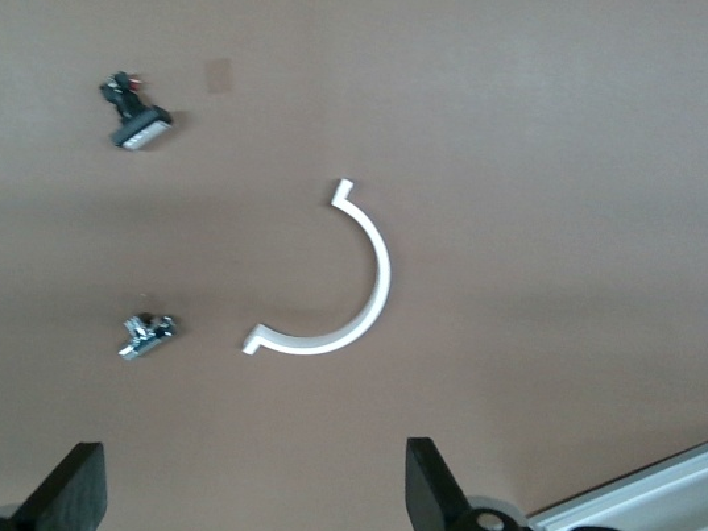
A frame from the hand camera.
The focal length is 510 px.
Distance from the end of the fingers to the white curved strip, please. My estimate: 33.9 cm.
